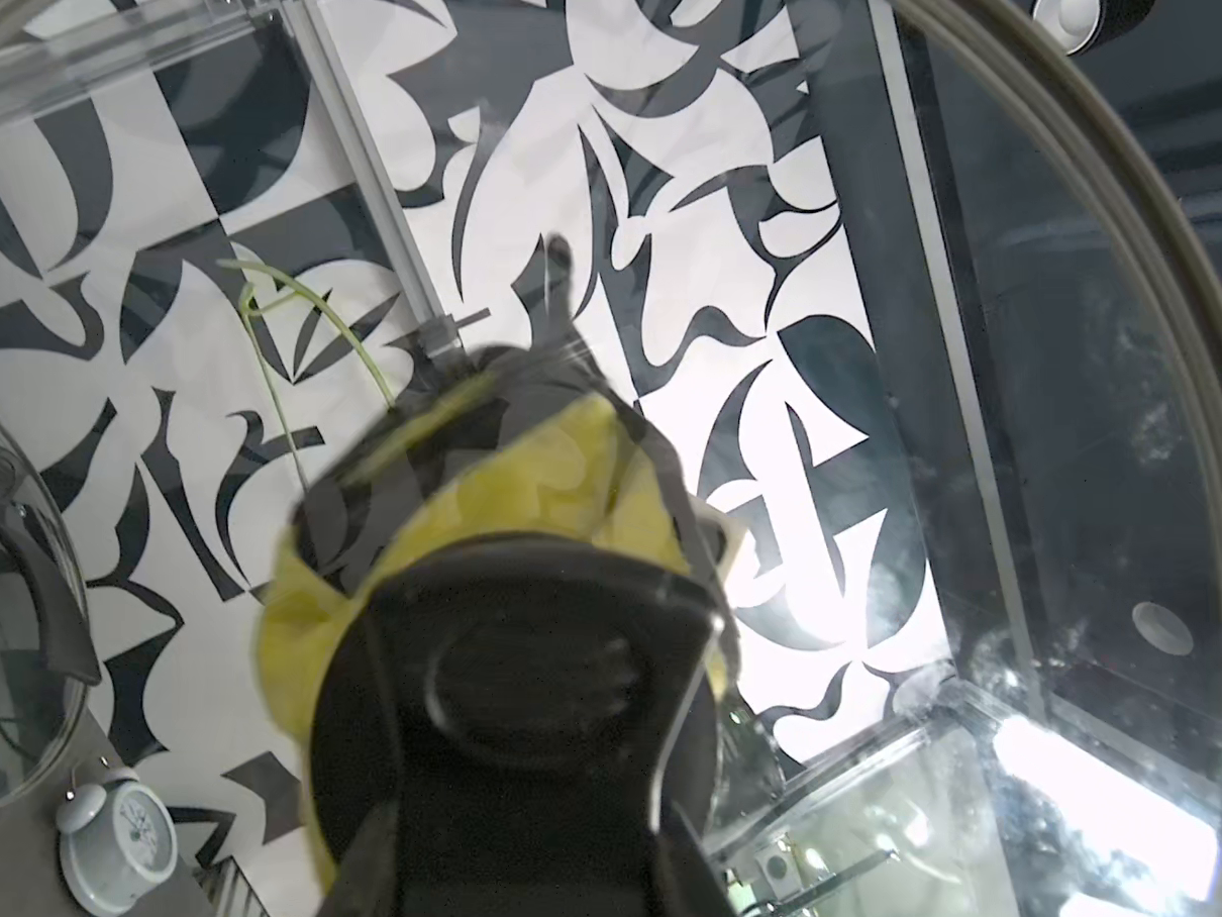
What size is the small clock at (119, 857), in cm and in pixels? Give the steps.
True size ≈ 9.4 cm
Edge pixels: (98, 784), (133, 903)
Apparent size = √((133 − 98)² + (903 − 784)²) = 124 px
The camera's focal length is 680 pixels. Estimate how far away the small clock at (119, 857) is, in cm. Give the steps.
Distance = focal length × true size / apparent size = 680 × 9.4 / 124 = 51.5 cm
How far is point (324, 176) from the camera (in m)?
0.665
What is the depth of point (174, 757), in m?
0.718
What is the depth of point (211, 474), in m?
0.682
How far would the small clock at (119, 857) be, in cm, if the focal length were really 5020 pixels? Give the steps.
Distance = focal length × true size / apparent size = 5020 × 9.4 / 124 = 380.5 cm
